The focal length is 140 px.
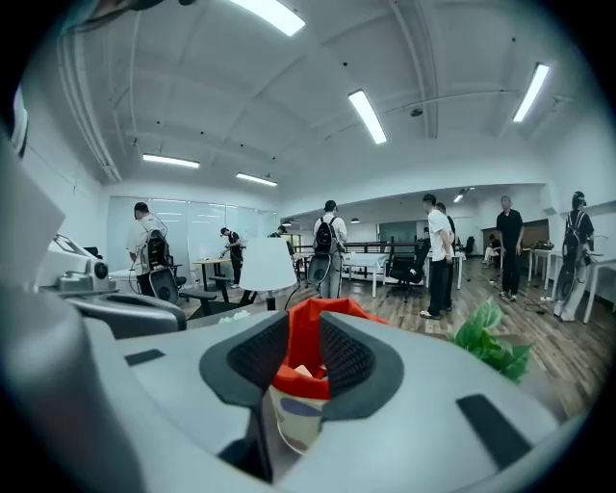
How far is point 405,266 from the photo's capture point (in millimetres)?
2609

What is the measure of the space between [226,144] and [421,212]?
5.893m

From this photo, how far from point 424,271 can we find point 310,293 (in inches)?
99.43

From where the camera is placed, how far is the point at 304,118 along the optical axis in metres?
2.577

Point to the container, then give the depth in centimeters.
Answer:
[305, 350], 23.9 centimeters

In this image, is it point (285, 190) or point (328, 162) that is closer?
point (328, 162)

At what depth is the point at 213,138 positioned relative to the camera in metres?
2.780

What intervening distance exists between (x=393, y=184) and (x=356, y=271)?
2.448 metres

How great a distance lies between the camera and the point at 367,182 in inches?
137.89

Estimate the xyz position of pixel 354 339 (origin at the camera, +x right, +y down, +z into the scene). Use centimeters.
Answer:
(2.4, 4.9, 6.3)

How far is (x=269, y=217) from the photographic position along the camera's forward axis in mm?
5390

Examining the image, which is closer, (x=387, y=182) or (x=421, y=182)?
(x=421, y=182)

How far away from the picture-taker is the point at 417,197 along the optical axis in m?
3.738

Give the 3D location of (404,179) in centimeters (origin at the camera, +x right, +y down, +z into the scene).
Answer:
(232.1, -148.8, 290.6)

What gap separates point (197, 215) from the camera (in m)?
3.585

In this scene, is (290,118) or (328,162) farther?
(328,162)

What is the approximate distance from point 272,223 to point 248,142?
2.945m

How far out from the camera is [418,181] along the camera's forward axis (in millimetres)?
2715
